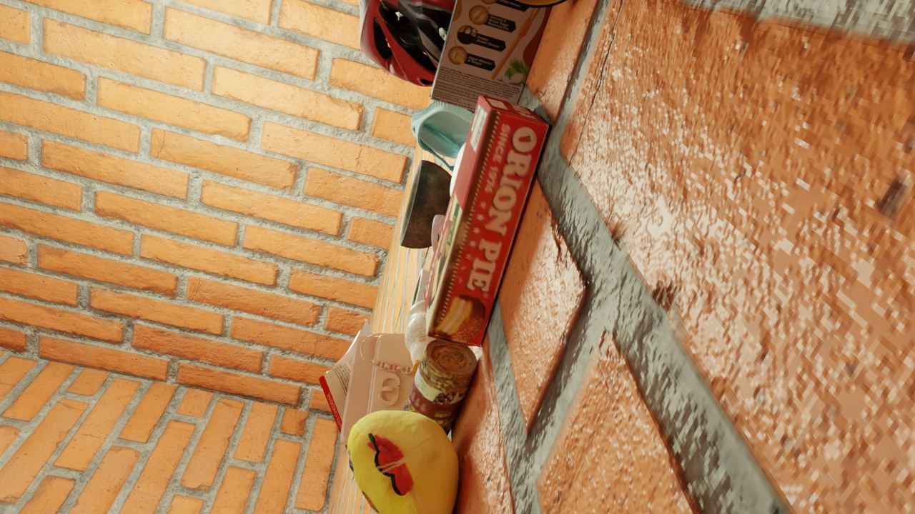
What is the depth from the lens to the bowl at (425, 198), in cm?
118.9
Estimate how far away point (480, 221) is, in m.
0.64
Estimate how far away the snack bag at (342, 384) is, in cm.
95.9
